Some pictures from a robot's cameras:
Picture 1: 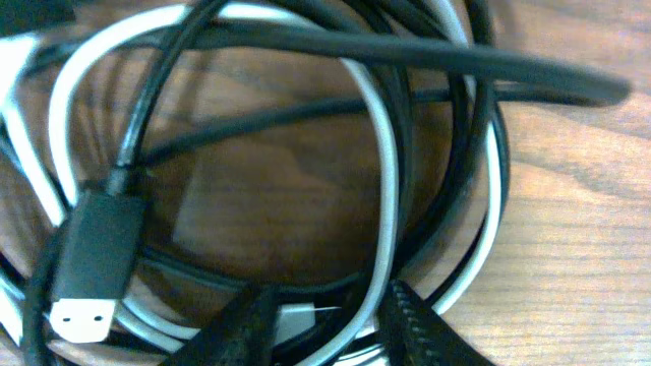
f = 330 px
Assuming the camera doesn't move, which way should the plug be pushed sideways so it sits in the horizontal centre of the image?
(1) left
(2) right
(2)
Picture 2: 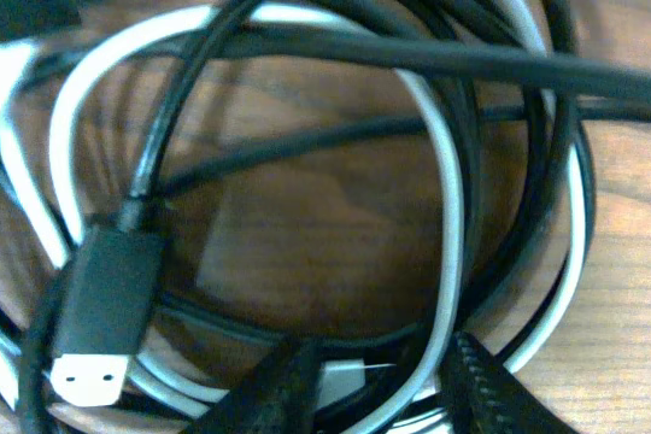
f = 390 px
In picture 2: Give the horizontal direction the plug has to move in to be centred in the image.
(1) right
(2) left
(1)
